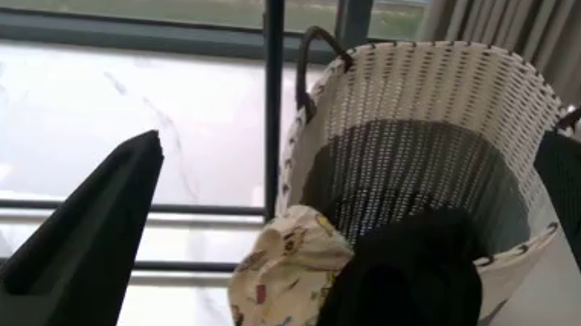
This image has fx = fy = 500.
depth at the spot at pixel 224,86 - 4.5 feet
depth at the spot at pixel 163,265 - 3.1 feet
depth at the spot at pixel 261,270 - 1.5 feet
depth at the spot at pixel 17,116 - 4.1 feet
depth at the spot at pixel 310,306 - 1.5 feet
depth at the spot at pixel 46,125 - 4.0 feet
